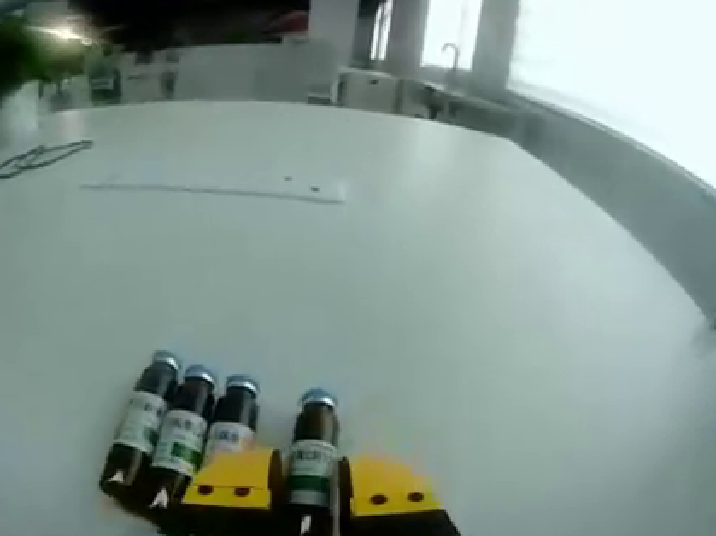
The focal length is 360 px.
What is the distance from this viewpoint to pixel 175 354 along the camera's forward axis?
0.517ft

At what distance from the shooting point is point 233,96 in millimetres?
1255

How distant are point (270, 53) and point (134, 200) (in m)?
1.28

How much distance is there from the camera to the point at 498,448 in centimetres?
14.1

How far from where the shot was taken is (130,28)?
3020 mm

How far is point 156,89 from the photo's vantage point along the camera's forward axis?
9.603ft

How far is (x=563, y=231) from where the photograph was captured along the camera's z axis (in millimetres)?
378

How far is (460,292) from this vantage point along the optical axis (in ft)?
0.79

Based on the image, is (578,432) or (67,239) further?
(67,239)

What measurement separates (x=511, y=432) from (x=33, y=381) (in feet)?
0.78

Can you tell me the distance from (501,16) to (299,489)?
2.41 metres

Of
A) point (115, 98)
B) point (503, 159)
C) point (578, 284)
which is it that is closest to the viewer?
point (578, 284)

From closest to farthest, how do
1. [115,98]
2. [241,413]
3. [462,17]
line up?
[241,413], [462,17], [115,98]

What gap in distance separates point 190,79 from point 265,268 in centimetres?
131.2

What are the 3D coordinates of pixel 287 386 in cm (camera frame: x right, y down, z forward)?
(-3.1, 5.4, 15.6)

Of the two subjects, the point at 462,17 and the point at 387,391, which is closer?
the point at 387,391

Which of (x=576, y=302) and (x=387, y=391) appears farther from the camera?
(x=576, y=302)

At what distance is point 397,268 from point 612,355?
0.17 m

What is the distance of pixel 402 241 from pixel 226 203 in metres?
0.16

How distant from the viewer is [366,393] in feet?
0.53

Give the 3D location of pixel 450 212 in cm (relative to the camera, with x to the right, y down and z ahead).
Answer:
(9.4, -5.6, 35.4)

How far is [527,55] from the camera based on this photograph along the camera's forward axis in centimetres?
146.9

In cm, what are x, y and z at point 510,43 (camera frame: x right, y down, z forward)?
(88.4, -125.2, 161.4)
